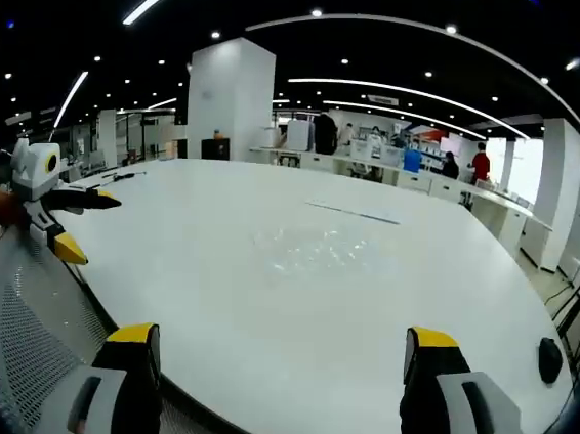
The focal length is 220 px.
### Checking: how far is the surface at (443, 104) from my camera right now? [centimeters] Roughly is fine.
436

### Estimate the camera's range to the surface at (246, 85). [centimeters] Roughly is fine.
249

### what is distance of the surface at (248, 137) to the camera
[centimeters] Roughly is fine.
277

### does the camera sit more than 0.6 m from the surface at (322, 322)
No

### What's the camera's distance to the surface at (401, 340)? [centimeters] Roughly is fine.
20

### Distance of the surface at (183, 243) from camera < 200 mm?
No

